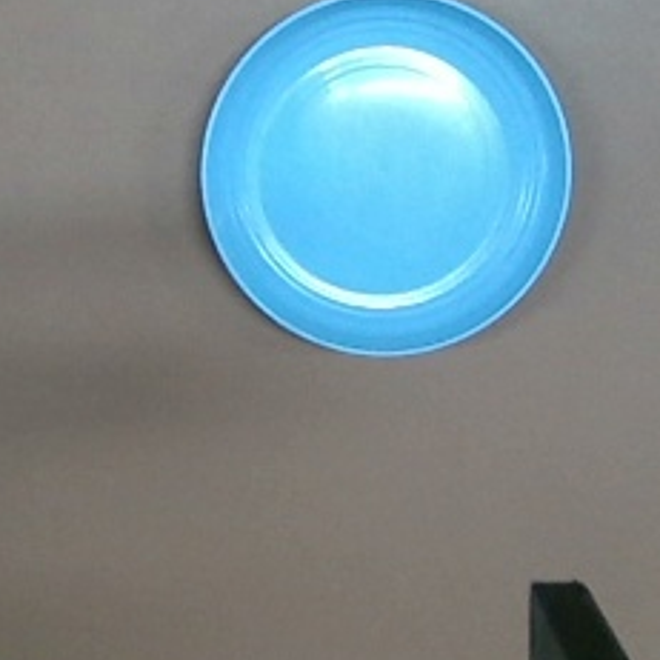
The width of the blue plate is 19.6 centimetres.
